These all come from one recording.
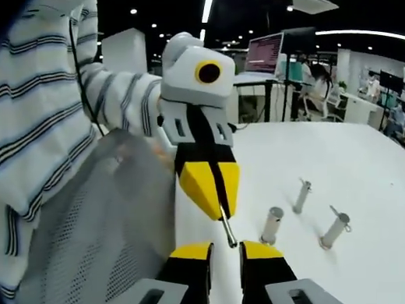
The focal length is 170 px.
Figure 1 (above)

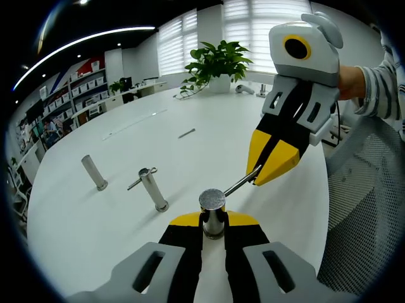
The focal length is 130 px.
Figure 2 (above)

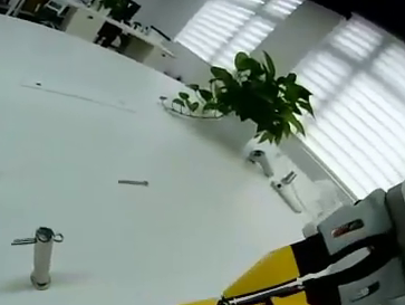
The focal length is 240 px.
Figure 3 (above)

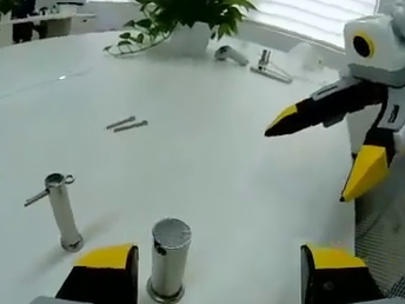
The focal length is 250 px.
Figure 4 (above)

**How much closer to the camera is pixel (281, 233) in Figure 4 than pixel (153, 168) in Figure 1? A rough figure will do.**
11 cm

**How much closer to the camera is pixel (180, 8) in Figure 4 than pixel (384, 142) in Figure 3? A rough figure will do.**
115 cm

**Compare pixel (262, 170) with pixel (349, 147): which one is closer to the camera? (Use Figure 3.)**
pixel (262, 170)

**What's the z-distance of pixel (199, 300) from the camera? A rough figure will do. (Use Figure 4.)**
15 cm

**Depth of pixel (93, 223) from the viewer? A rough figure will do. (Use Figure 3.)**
23 cm

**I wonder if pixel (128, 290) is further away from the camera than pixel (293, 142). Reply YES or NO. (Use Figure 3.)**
NO

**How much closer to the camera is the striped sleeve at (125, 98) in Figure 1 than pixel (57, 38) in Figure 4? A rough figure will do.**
64 cm

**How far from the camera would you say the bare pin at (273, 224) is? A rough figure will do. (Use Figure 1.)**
17 cm

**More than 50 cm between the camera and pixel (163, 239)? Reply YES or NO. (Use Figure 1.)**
NO

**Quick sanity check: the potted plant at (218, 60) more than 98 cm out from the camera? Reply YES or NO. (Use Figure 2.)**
NO

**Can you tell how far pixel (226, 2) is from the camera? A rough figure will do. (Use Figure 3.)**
349 cm

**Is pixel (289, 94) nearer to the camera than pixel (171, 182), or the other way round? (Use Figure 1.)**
pixel (171, 182)

